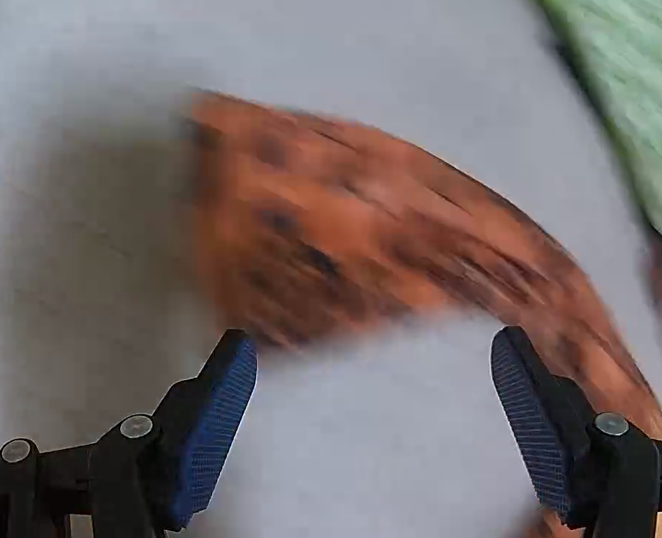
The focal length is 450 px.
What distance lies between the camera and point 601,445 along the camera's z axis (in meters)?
0.070

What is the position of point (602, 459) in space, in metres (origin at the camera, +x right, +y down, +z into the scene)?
(0.048, 0.037, 0.068)

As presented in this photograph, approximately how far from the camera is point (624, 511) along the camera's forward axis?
0.053 metres

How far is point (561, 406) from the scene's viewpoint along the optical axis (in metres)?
0.083

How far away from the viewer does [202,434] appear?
0.275ft

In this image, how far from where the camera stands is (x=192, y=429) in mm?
82

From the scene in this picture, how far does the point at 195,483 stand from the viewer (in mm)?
78

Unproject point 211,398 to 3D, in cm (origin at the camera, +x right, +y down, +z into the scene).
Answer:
(-2.5, 2.8, 9.1)

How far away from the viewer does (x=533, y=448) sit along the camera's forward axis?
0.286 feet

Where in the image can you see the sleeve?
(339, 222)

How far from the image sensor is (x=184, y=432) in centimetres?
8.1
